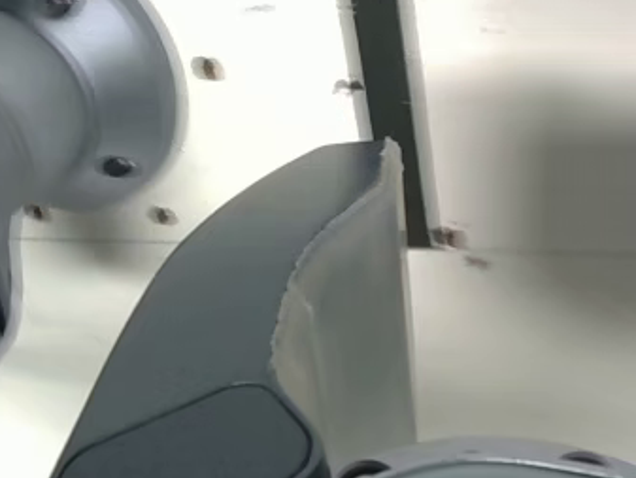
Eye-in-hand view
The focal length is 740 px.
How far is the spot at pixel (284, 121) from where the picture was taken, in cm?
approximately 26.0cm
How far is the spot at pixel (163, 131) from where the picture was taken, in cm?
approximately 26.8cm
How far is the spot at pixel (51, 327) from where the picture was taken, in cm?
approximately 35.9cm
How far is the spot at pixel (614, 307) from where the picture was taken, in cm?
approximately 26.2cm
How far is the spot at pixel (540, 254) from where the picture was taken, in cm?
approximately 25.9cm
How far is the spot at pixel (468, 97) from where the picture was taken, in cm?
approximately 23.5cm
